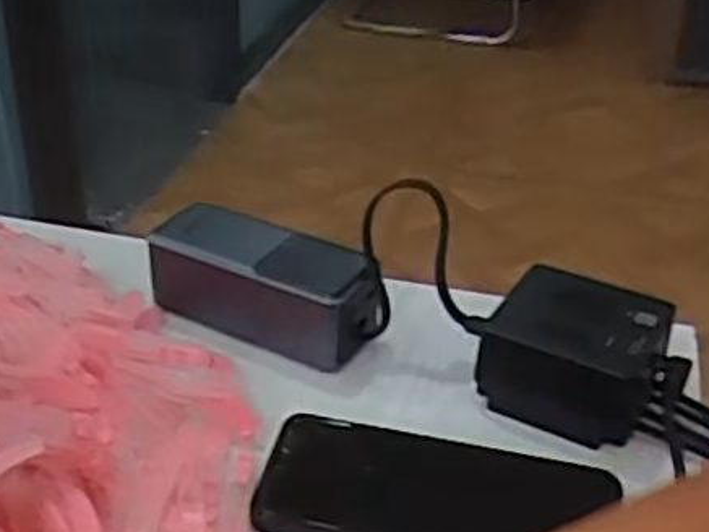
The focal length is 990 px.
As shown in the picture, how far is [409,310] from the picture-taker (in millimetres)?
602

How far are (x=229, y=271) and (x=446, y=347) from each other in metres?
0.131

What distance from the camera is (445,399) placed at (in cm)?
52.7

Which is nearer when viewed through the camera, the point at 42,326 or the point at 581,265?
the point at 42,326

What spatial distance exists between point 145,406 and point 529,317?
19.6cm

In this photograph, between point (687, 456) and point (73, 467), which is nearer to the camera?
point (73, 467)

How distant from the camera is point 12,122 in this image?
158.8 cm

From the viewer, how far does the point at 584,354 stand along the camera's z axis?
0.492 m

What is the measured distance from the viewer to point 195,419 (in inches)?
19.14

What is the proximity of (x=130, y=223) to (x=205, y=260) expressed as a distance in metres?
1.936

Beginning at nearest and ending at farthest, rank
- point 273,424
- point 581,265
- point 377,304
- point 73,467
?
point 73,467 < point 273,424 < point 377,304 < point 581,265

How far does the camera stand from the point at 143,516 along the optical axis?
16.66 inches

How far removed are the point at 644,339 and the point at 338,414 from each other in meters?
0.155

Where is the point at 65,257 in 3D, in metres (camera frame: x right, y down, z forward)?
(-0.178, -0.006, 0.599)

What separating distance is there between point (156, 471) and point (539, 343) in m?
0.195

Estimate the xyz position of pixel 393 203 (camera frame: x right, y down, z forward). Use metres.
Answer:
(0.083, -0.135, 2.176)

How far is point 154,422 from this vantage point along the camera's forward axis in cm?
47.8

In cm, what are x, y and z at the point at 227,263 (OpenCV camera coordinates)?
(-7.0, -0.1, 54.4)

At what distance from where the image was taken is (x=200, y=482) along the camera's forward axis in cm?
44.7

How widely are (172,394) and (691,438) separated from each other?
0.256 metres

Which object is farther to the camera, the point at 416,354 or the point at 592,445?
the point at 416,354

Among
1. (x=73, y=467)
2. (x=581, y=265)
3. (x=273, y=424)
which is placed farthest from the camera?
(x=581, y=265)

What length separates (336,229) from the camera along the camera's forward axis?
2361 millimetres
